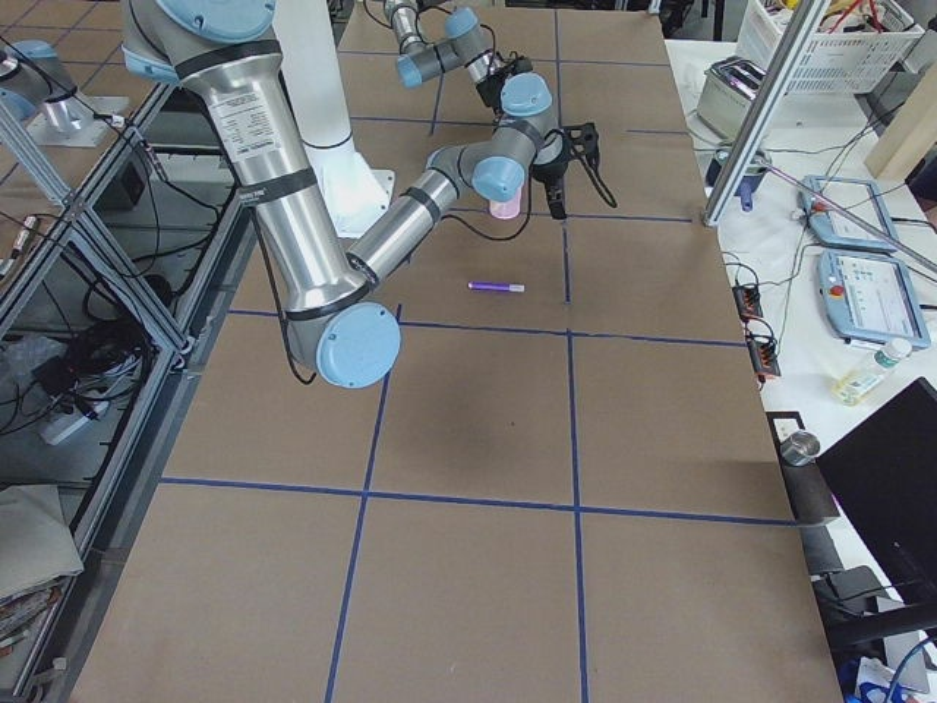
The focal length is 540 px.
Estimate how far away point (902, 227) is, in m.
1.576
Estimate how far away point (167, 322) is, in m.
2.038
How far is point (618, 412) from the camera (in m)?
1.123
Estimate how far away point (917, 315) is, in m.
1.365
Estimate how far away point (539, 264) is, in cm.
136.2
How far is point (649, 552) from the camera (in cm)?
96.2
